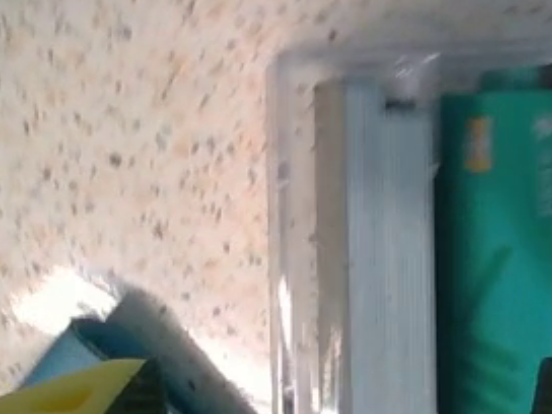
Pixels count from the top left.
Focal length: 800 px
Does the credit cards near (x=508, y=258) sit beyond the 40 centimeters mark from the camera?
No
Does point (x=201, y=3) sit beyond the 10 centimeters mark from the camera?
Yes
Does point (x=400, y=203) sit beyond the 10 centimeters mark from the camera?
Yes
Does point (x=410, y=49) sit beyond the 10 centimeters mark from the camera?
Yes
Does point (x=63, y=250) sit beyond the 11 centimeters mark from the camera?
Yes
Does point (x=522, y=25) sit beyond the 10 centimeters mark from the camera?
Yes
